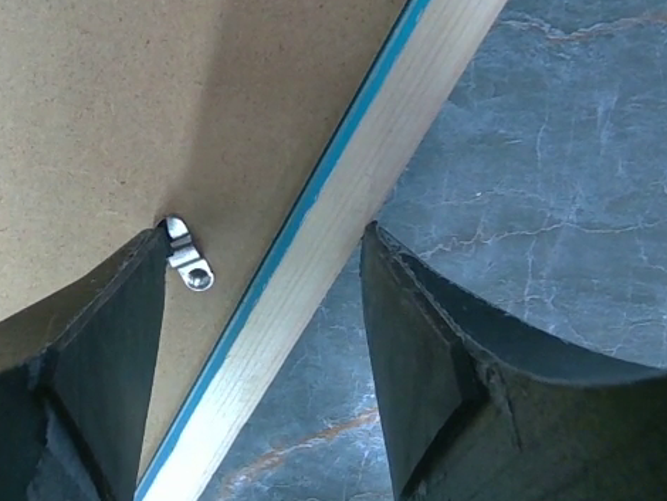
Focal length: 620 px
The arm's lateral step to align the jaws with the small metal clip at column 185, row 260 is 0.02 m left.
